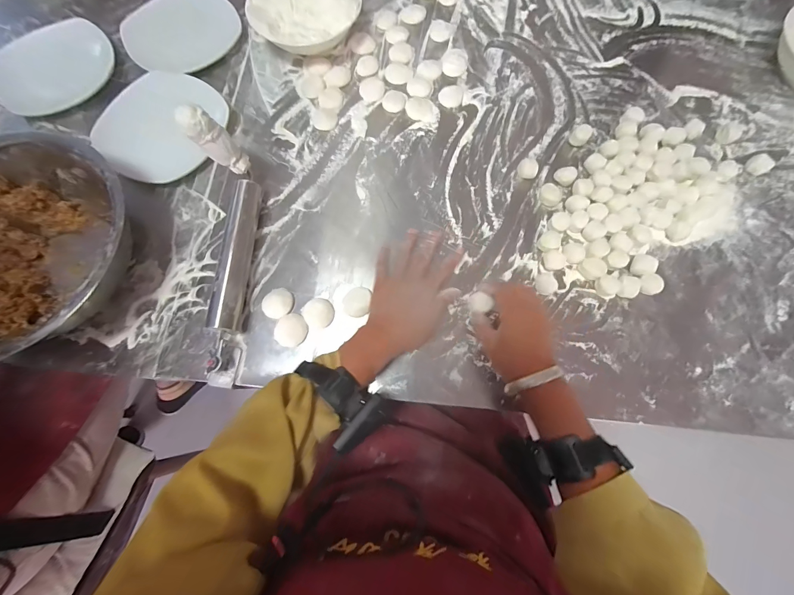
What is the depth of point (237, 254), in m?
0.423
